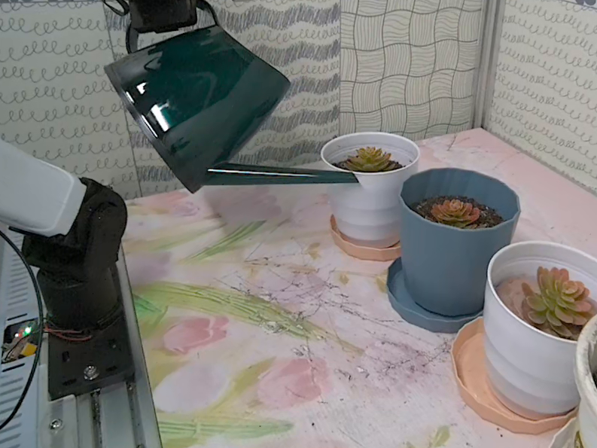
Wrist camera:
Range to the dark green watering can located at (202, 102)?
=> Estimated at 58.8 centimetres.
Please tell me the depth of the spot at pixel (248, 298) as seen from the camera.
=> 62.6 centimetres or so.
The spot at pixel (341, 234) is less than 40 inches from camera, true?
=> Yes
